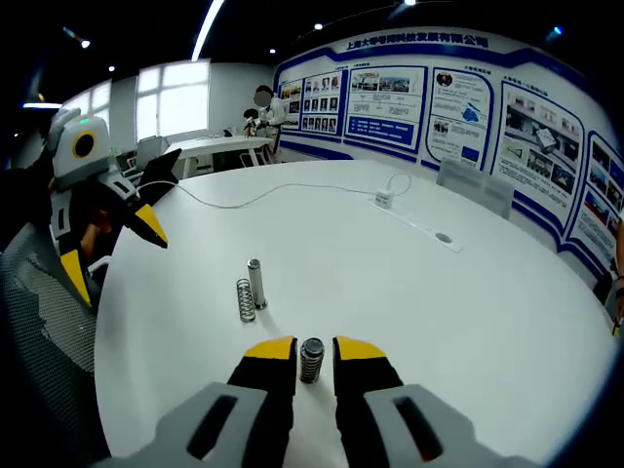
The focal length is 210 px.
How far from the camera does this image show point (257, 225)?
1.157 feet

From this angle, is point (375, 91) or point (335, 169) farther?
point (375, 91)

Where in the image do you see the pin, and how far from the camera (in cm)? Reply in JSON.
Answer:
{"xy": [255, 283], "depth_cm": 18.3}

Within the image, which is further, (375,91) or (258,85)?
(258,85)

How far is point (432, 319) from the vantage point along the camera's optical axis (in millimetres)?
201

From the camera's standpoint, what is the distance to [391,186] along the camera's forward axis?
2.186 ft

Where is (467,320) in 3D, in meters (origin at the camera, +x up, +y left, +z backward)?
(-0.102, -0.193, -0.194)

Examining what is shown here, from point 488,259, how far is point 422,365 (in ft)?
1.054

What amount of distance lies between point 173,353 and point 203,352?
3.3 cm

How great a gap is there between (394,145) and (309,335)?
249.1 cm

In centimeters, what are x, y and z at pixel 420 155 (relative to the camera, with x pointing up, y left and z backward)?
(93.5, -115.2, -190.9)

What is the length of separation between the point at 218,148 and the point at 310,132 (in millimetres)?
2042

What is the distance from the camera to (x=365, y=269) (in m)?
0.273

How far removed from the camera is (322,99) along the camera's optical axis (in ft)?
9.231

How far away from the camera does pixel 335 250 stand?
30.7 cm

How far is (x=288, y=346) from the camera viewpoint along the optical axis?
0.089 metres

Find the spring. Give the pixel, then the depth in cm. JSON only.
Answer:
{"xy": [245, 299], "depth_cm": 20.4}

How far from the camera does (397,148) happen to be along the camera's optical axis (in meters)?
2.119

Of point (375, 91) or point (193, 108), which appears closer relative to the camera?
point (375, 91)
